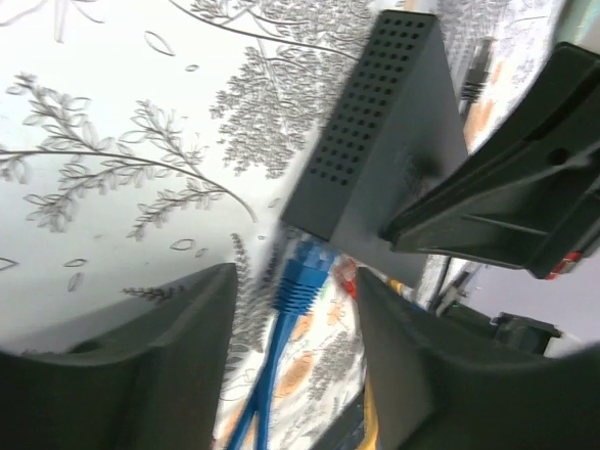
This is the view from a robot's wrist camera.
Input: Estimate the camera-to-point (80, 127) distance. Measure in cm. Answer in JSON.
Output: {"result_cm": 8.9}
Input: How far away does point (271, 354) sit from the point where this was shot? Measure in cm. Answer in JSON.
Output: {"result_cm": 17.1}
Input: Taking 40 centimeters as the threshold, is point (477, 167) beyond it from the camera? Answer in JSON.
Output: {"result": false}
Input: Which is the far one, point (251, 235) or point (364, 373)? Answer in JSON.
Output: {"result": "point (364, 373)"}
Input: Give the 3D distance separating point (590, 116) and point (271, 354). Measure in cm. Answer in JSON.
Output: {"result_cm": 17.0}
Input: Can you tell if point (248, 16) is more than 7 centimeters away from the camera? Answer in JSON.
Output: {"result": true}
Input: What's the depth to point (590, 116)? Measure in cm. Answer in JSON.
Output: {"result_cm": 16.9}
